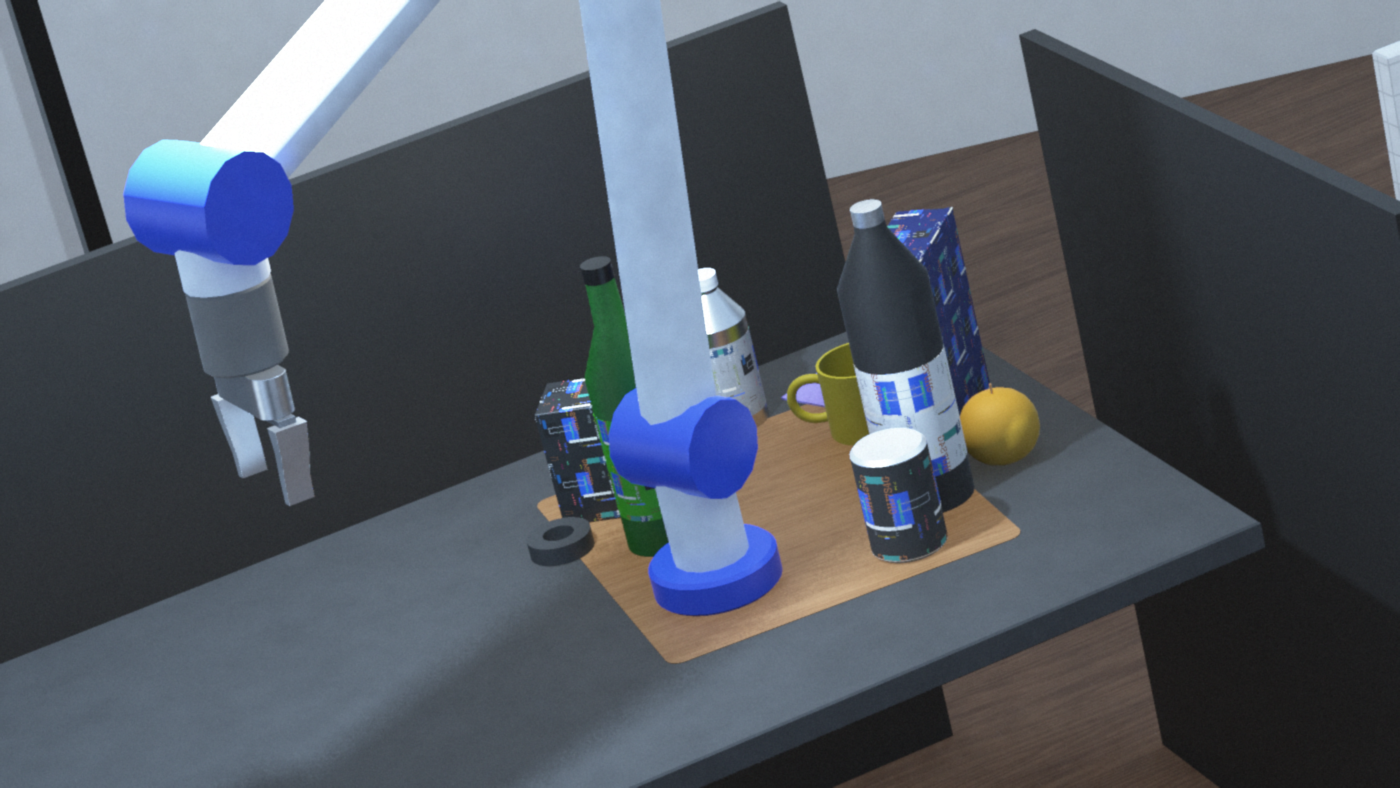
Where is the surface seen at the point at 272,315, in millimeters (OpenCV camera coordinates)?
(-355, -65, 3283)

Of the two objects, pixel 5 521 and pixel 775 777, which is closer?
pixel 5 521

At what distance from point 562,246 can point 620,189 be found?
2.373 feet

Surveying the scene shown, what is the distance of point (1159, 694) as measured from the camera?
4.55 meters

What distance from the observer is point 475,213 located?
4.27 metres

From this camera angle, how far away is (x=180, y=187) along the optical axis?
3218 millimetres

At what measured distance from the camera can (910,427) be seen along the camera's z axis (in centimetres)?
377.3

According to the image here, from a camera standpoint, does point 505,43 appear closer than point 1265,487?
No

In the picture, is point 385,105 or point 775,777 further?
point 385,105

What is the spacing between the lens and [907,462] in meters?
3.69

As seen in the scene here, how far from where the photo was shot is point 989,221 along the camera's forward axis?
6.12 metres

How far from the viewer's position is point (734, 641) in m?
3.67

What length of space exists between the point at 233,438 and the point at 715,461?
0.51 meters

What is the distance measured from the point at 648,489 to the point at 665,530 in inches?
1.87

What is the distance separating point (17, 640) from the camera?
13.818 feet

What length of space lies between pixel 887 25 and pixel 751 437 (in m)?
2.71

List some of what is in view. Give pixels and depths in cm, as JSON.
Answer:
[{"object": "bottle", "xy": [901, 348], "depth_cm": 373.9}, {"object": "box", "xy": [575, 452], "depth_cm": 393.4}]

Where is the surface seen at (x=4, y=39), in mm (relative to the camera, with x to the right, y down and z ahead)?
(-1103, -562, 6271)
